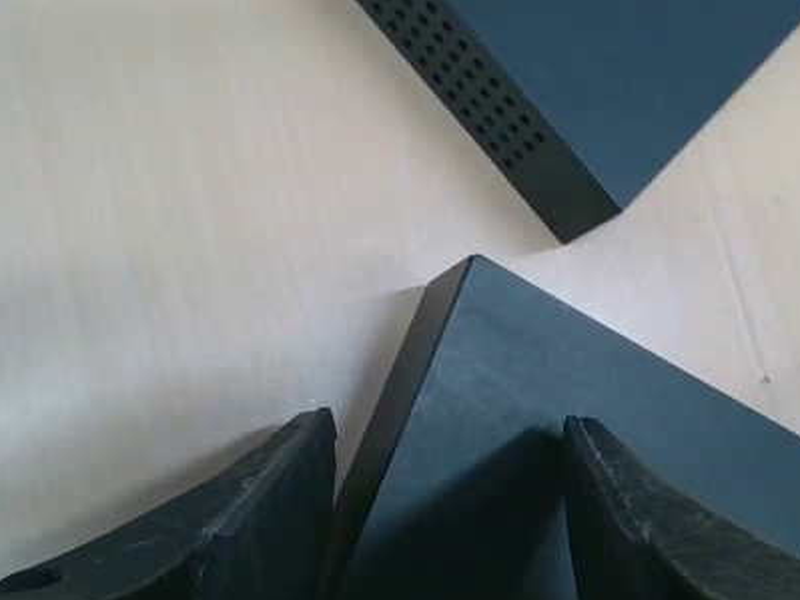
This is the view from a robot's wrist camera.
Q: How far left/right must the TCP travel to sit in line with the black TP-Link switch (centimeters)? Use a full sentence.
A: The sideways correction needed to align the end effector with the black TP-Link switch is 3 cm right.
Q: How much does the wrist need to advance for the fingertips to be even with the black TP-Link switch (centimeters)? Use a full sentence.
A: Depth-wise, along the approach, the black TP-Link switch lies in front of the fingers by 9 cm.
